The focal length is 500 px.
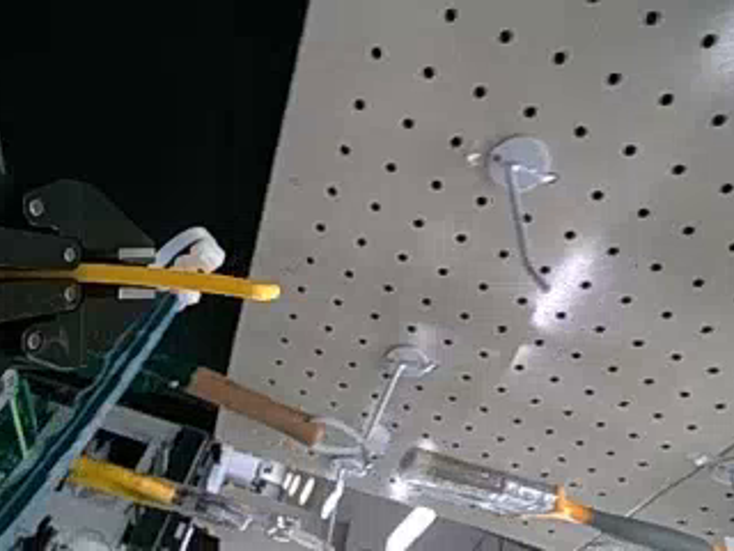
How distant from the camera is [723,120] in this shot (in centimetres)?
25.3

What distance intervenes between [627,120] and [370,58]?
137 mm

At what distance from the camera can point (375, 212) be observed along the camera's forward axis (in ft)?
1.035

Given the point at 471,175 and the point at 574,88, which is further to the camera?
the point at 471,175

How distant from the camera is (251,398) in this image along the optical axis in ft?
1.027

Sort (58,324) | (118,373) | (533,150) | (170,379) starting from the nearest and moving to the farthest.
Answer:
(58,324)
(118,373)
(533,150)
(170,379)

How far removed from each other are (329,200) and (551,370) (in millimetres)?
209

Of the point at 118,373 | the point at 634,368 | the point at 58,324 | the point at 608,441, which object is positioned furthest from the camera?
the point at 608,441

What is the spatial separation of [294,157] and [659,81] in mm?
197

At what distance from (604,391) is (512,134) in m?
0.220

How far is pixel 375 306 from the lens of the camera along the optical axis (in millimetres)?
364

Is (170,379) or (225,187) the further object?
(225,187)

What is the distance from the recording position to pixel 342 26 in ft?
0.829

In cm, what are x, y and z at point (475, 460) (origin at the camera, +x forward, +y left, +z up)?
(46.0, -10.0, -17.0)

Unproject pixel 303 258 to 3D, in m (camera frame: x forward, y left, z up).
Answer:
(0.348, 0.044, 0.012)

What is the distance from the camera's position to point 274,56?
0.987 ft

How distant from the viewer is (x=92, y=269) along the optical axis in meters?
0.125

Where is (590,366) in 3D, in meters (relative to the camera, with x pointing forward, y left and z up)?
(0.366, -0.163, -0.066)

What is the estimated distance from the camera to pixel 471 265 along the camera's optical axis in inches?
12.94

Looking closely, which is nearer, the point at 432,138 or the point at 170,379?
the point at 432,138

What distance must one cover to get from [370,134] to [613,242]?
0.160m

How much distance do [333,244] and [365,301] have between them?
5.3cm

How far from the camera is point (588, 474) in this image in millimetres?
444
